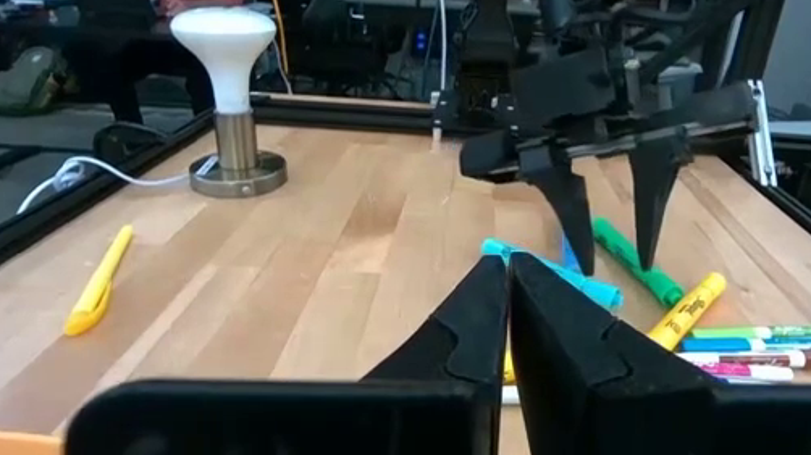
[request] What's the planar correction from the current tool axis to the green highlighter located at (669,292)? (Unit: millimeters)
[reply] 153 mm right, 162 mm down.
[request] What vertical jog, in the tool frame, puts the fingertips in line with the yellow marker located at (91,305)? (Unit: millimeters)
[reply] 140 mm down.
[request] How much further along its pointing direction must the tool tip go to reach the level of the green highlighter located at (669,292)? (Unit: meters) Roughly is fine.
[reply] About 0.26 m.
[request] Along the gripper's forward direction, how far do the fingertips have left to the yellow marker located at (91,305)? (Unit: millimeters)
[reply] About 205 mm.
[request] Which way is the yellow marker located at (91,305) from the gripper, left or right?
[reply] Left.
